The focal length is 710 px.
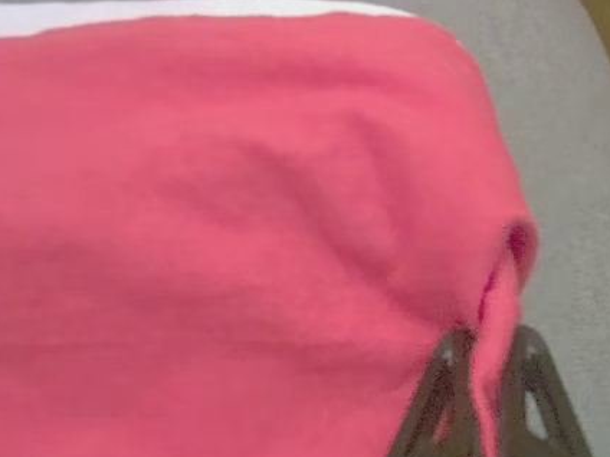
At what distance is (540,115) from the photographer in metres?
0.264

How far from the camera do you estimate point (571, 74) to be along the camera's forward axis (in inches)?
11.48

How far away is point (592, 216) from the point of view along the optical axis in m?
0.248

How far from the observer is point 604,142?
0.276m

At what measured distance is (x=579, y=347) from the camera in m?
0.211

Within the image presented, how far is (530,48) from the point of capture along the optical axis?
0.288 meters
